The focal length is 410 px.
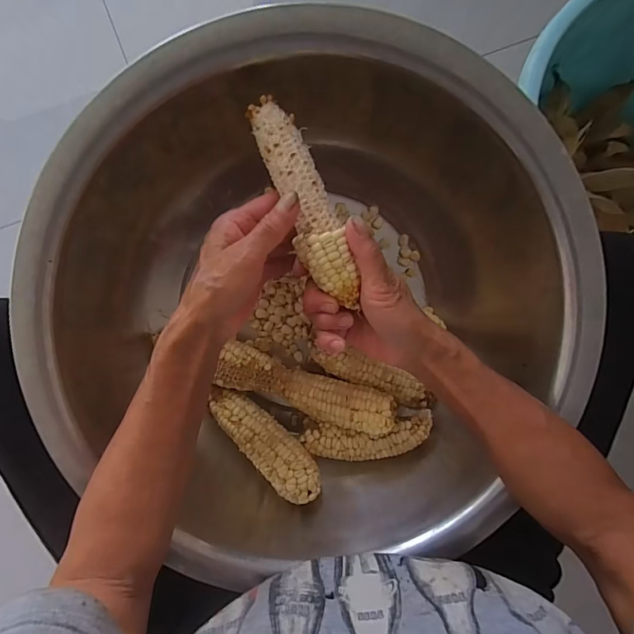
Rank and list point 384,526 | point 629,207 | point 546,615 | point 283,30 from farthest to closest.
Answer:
point 629,207, point 384,526, point 283,30, point 546,615

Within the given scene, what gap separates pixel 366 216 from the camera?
16.22 inches

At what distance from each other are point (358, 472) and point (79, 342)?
288 mm

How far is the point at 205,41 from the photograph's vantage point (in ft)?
0.896

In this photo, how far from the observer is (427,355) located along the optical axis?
12.25 inches

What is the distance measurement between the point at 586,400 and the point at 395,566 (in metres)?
0.195

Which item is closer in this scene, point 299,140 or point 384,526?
point 299,140

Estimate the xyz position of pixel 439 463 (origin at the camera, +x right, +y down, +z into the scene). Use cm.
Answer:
(12.2, 14.7, 41.3)

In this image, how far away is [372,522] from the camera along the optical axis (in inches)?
14.50

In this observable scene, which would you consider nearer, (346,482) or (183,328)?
(183,328)

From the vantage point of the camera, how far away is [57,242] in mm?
288

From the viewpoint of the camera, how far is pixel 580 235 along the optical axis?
323mm

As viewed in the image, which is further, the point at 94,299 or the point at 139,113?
the point at 94,299

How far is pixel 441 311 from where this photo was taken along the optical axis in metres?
0.422

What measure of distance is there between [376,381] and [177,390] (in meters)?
0.189

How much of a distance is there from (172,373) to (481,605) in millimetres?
244

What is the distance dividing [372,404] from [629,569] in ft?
0.635

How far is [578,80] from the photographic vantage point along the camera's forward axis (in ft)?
1.978

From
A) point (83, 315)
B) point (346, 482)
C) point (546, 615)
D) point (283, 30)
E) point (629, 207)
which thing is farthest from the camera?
point (629, 207)

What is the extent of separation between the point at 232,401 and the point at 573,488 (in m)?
0.276

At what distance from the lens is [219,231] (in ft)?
0.958

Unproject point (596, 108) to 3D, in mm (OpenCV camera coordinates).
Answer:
(373, -278, 590)

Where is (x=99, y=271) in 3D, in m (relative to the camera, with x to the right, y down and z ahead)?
(-0.171, -0.035, 0.320)
